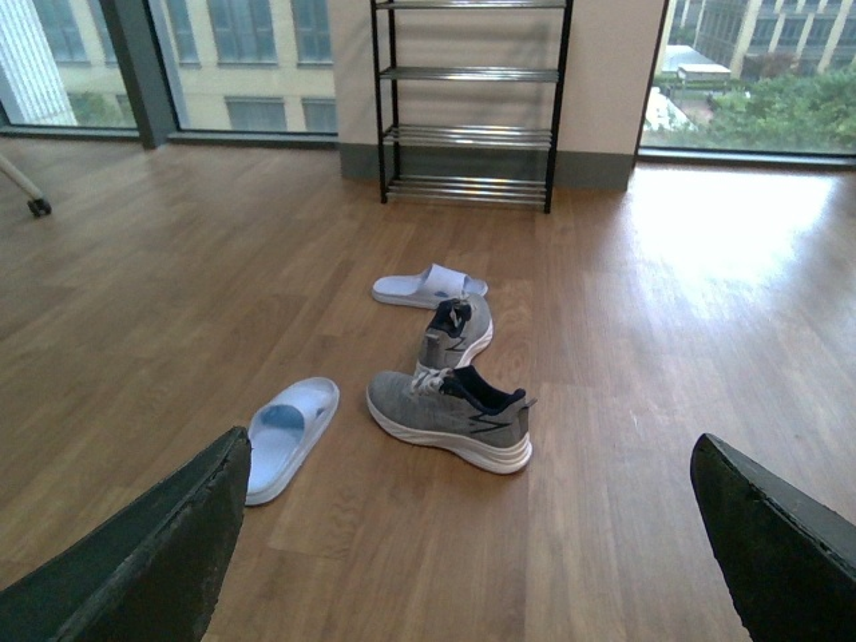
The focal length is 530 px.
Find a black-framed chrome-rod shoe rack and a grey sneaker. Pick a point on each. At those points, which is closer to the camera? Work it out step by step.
Black-framed chrome-rod shoe rack: at (399, 134), depth ≈ 165.7 cm
Grey sneaker: at (447, 408), depth ≈ 74.6 cm
Compare the depths: 74.6 < 165.7
Closer: grey sneaker
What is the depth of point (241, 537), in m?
0.649
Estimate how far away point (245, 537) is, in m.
0.648
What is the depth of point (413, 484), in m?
0.725
